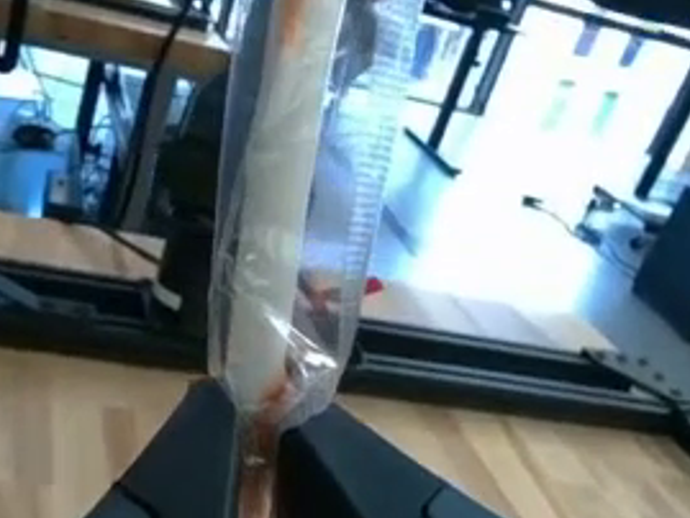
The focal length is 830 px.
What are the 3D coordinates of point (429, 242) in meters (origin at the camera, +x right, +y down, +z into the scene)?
(0.308, -0.064, 3.352)

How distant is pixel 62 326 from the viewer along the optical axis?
0.46 metres

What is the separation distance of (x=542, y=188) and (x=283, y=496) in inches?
177.06

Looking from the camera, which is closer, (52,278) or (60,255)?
(52,278)

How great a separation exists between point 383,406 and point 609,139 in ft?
15.04

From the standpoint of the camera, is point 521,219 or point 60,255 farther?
point 521,219

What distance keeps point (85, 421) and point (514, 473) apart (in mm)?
261

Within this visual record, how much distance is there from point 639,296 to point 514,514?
325.8 cm

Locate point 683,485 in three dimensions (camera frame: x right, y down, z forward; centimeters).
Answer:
(21.5, 14.8, 58.5)

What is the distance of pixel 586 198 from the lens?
4399mm

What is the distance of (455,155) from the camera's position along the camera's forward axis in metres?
4.55

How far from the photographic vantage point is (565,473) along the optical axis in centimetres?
54.8

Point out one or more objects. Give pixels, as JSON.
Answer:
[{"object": "plastic-wrapped toothbrush", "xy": [298, 134]}]

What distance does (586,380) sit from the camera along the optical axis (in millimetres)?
654

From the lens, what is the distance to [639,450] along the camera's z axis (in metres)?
0.61

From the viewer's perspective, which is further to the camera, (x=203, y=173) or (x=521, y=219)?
(x=521, y=219)

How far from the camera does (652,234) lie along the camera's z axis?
156.76 inches

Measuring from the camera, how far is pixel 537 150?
4.79m
